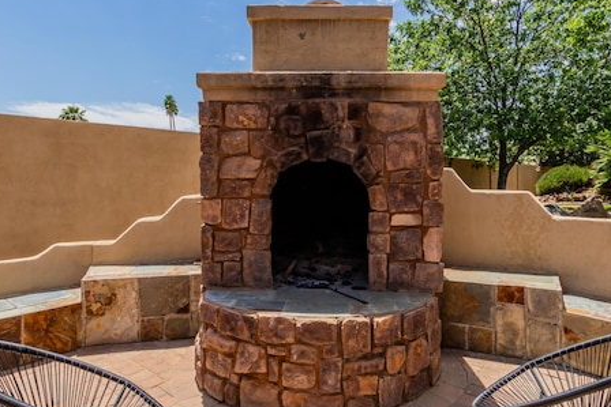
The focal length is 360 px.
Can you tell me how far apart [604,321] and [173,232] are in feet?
18.1

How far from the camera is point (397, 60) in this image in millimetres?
11405

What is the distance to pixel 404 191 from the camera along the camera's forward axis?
12.3ft

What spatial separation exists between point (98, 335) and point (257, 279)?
231cm

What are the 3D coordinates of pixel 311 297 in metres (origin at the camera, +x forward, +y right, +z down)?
(3.76, 0.07, 0.96)

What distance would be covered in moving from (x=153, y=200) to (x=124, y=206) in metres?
0.67

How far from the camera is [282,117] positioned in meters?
3.78

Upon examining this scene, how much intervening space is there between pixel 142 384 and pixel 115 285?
4.51ft

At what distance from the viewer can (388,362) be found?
3.35 meters

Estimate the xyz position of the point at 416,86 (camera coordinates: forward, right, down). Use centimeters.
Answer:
(368, 118, -124)

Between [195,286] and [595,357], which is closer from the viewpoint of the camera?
[595,357]

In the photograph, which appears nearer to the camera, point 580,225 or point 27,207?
point 580,225

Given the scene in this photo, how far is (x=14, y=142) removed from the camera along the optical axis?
6.86 metres

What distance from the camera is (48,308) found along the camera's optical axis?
14.5ft

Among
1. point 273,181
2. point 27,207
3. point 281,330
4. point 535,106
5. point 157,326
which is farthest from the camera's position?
point 535,106

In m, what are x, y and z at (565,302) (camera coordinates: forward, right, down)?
(4.16, 3.07, 1.16)

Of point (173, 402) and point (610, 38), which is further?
point (610, 38)

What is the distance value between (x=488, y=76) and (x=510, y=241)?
21.8ft

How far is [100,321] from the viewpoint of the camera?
15.3 feet

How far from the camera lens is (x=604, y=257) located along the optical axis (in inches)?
165

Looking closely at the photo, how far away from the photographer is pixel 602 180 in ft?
38.1

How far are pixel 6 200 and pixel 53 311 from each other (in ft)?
12.2

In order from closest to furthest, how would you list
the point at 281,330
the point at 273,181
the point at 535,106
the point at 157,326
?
1. the point at 281,330
2. the point at 273,181
3. the point at 157,326
4. the point at 535,106
